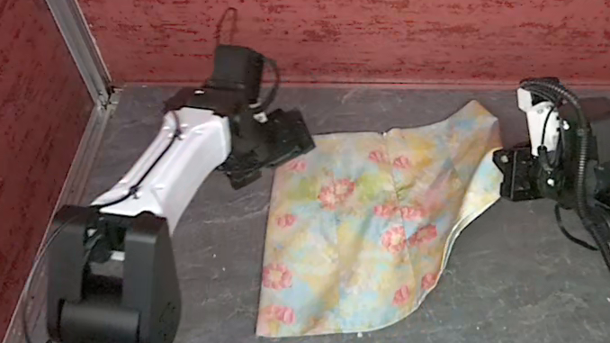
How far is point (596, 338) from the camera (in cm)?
92.7
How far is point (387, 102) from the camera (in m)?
1.22
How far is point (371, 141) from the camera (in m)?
1.15
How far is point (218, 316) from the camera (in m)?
0.95
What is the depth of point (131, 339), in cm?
53.5
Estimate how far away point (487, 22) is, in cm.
115.1
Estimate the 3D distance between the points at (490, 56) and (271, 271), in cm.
56.8
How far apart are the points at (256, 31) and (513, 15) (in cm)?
45.7
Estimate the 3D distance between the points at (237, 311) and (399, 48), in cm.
54.9
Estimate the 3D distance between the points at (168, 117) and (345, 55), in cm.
58.3
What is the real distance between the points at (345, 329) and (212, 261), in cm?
23.9
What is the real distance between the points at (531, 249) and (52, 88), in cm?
84.3
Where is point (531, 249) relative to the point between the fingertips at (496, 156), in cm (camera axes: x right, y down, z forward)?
7.8, 14.7, 13.6
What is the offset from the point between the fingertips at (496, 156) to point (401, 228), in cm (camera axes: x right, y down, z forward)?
-12.4, 11.4, 14.2
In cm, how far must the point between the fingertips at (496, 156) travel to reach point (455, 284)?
22.3
